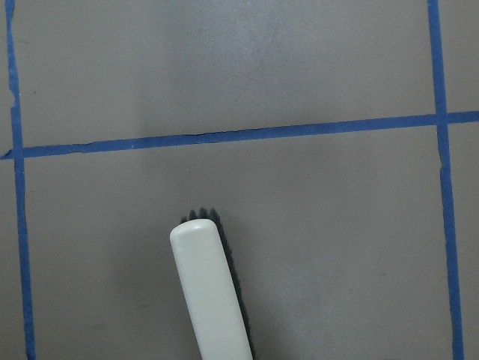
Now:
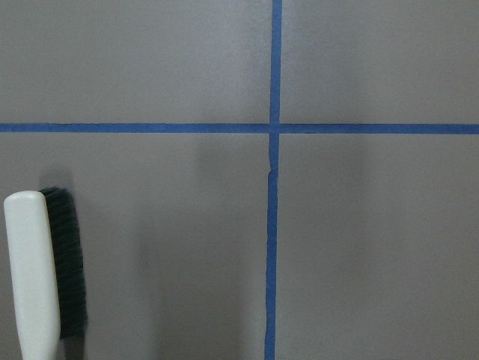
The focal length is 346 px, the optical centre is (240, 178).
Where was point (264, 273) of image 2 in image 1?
[445, 278]
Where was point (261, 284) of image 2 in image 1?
[443, 291]
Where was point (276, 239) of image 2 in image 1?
[455, 241]
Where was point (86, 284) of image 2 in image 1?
[246, 310]
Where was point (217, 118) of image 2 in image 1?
[375, 113]
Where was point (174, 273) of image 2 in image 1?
[345, 288]
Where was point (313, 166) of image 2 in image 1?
out of view
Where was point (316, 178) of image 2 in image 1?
out of view
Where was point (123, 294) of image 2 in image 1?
[289, 316]
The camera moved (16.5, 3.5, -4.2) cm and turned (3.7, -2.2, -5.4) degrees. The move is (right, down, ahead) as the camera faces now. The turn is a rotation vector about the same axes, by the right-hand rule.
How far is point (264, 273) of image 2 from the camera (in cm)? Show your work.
In image 1: (445, 278)
Lens distortion: small
With the camera's turn undone = (445, 278) rotated by (-3.7, 2.2, 5.4) degrees = (456, 326)
Disparity in x = 456 - 264 = 192 px
Pixels from centre = 456 - 240 = 216 px
Depth = (focal length · move right - pixels from centre · move ahead) / disparity = (346 · 16.5 - 216 · (-4.2)) / 192 = (5709 - (-907.2)) / 192 = 6616.2 / 192 = 34.5 cm
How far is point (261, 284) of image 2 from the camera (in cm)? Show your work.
In image 1: (443, 291)
Lens distortion: small
With the camera's turn undone = (443, 291) rotated by (-3.7, 2.2, 5.4) degrees = (454, 340)
Disparity in x = 454 - 261 = 193 px
Pixels from centre = 454 - 240 = 214 px
Depth = (focal length · move right - pixels from centre · move ahead) / disparity = (346 · 16.5 - 214 · (-4.2)) / 193 = (5709 - (-898.8)) / 193 = 6607.8 / 193 = 34.2 cm
